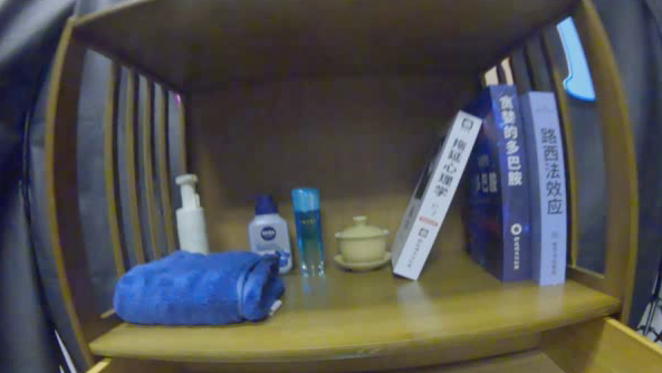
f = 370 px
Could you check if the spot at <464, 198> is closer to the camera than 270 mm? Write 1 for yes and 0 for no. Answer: 0
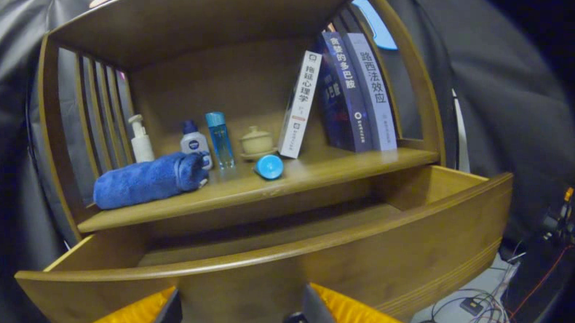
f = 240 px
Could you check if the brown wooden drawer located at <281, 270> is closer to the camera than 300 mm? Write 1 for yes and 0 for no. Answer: 1
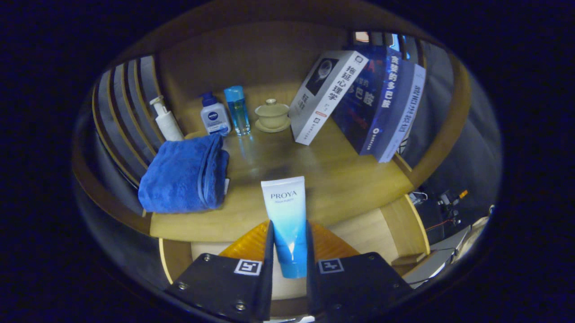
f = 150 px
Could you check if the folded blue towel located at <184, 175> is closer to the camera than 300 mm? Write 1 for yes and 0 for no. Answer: 1
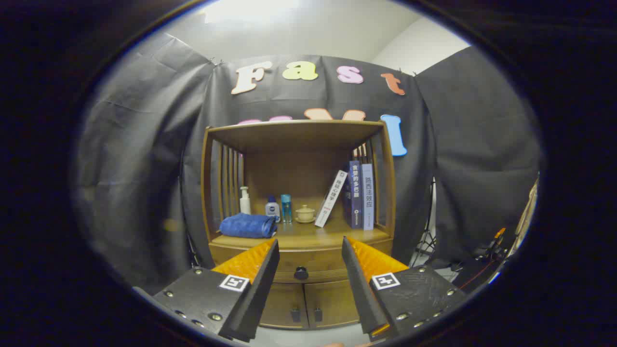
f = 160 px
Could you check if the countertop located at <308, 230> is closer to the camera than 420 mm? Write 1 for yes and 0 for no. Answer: 0
